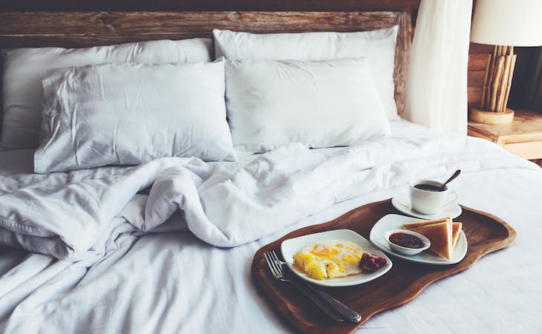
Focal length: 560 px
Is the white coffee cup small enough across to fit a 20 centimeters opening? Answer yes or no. Yes
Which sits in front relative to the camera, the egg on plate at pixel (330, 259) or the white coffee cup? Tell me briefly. Going with the egg on plate.
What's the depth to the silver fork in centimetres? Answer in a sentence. Its depth is about 99.0 centimeters.
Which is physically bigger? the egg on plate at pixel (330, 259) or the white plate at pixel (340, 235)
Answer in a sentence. The white plate is the bigger object.
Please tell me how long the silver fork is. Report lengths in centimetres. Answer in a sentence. I make the silver fork about 20.2 centimeters.
